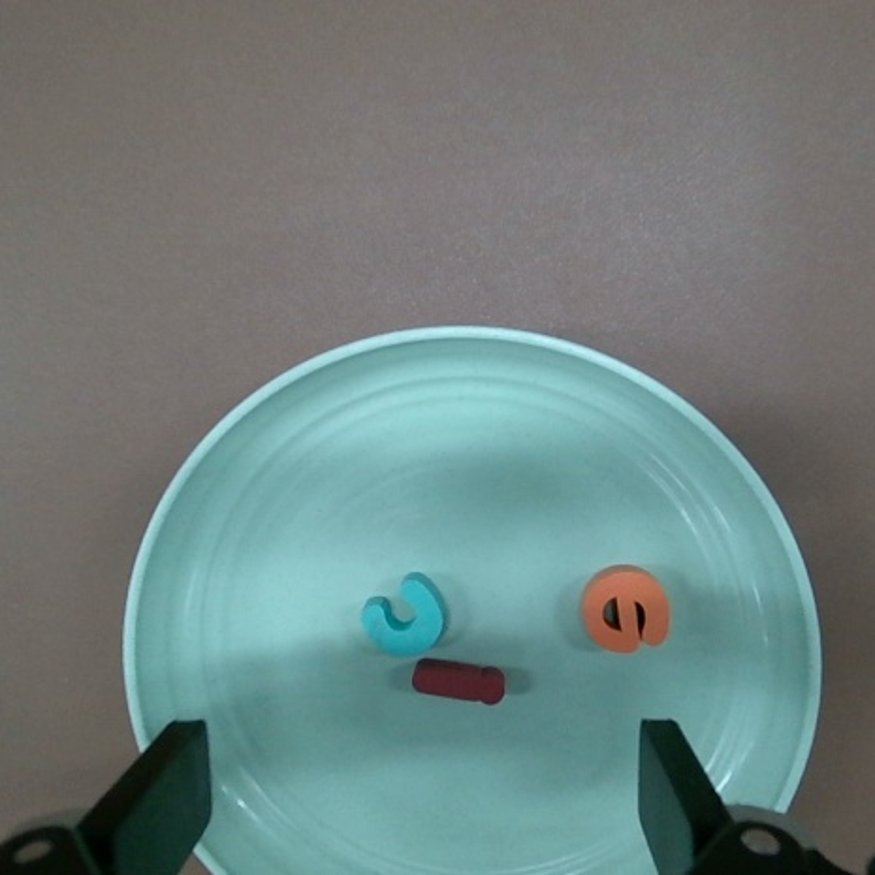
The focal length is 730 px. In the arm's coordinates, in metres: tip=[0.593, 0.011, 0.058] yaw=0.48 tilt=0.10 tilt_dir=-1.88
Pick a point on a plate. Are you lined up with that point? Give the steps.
Plate: pixel (497, 461)
Going straight down, the gripper lands at: (454, 627)
Gap right in the image ≈ 0.014 m
Gap up in the image ≈ 0.053 m
Image right, in the arm's axes = (cos(yaw), sin(yaw)) = (cos(0.48), sin(0.48)) = (0.887, 0.462)
Image up, in the arm's axes = (-sin(yaw), cos(yaw)) = (-0.462, 0.887)
Move = gap right * image right + gap up * image up = 0.014 * (0.887, 0.462) + 0.053 * (-0.462, 0.887) = (-0.012, 0.053) m
Goal = tip + move = (0.593, 0.011) + (-0.012, 0.053) = (0.581, 0.064) m
Length of the move = sqrt((-0.012)^2 + 0.053^2) = 0.054 m
Lined up (within 0.02 m)? 0.054 >= 0.02, so no
